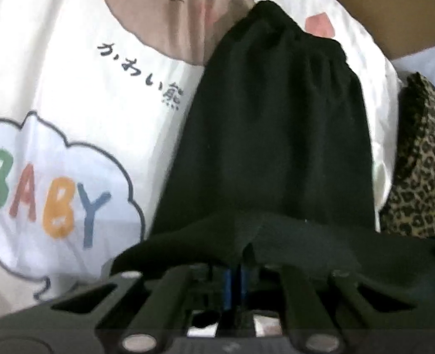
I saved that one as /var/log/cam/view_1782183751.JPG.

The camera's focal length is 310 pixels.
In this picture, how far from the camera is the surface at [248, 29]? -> 317 mm.
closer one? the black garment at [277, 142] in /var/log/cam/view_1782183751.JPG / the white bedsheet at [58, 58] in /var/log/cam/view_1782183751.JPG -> The white bedsheet.
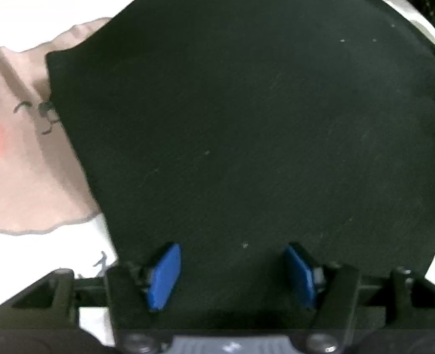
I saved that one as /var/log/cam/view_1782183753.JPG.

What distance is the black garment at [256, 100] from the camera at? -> 176 mm.
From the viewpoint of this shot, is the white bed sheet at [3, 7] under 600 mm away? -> Yep.
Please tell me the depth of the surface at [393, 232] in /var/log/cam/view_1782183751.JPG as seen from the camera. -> 438 mm.
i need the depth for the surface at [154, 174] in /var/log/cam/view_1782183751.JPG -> 261 mm.
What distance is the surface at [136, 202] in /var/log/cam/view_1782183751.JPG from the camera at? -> 249 mm.
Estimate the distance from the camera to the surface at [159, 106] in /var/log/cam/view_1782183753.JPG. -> 174 mm.
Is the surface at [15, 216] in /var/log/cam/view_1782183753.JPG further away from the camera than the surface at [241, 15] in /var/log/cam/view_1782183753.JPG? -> Nope.
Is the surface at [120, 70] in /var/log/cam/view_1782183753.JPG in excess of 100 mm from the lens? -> Yep.
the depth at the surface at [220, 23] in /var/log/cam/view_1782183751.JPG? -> 325 mm.
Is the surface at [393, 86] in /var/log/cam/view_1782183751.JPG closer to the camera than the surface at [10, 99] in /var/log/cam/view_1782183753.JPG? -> Nope.
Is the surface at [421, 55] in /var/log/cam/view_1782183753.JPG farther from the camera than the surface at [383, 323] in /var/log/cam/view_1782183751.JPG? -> Yep.
